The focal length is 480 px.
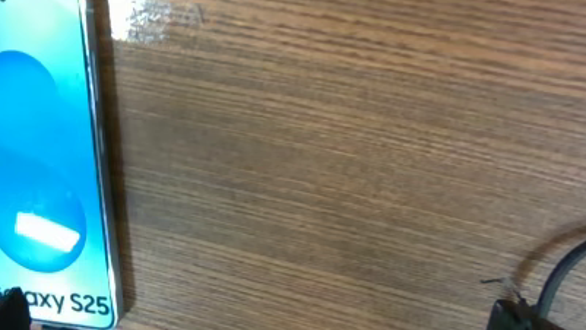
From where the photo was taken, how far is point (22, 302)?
88 millimetres

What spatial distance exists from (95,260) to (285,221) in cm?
8.0

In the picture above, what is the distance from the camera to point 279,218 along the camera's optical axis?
0.186 metres

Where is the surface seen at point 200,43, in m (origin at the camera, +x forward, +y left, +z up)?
(0.173, 0.034, 0.046)

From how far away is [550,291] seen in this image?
0.587 ft

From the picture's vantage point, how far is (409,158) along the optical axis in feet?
0.571

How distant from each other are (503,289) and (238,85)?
0.124m

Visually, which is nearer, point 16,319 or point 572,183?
point 16,319

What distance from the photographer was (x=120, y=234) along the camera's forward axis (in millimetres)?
198

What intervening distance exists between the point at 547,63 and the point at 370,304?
0.107m

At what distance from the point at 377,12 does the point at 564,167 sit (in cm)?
8.3

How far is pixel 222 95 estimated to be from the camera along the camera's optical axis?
0.177 metres

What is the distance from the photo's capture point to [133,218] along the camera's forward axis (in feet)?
0.639

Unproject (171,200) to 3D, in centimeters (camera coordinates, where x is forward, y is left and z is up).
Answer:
(19.1, 5.0, -1.5)

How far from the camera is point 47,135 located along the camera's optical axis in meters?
0.180

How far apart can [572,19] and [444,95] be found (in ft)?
0.147

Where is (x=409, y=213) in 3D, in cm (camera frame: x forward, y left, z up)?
(17.9, -4.3, -1.8)

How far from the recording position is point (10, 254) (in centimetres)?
19.7

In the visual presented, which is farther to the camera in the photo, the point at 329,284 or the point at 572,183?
the point at 329,284

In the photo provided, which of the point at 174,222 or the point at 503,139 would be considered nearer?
the point at 503,139

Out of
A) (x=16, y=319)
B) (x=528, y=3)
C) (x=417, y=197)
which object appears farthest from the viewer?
(x=417, y=197)

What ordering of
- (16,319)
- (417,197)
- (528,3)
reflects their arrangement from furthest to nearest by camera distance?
1. (417,197)
2. (528,3)
3. (16,319)
